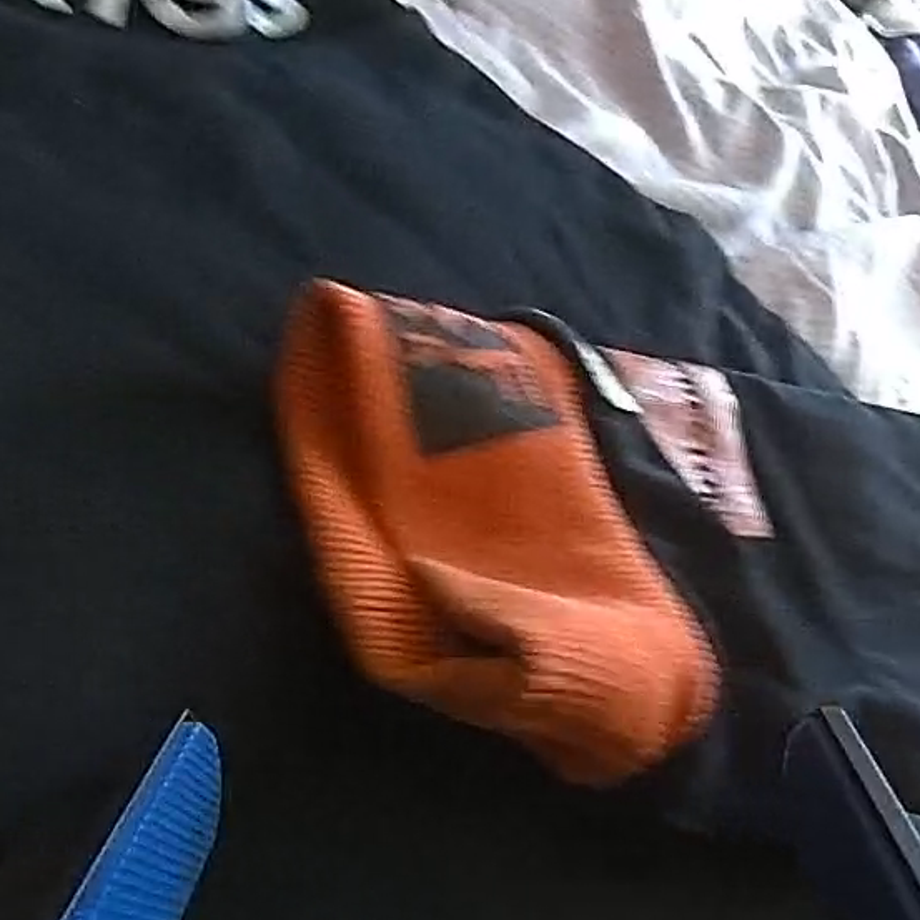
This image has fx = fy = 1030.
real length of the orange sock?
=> 3.4 inches
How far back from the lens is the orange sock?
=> 6.2 inches
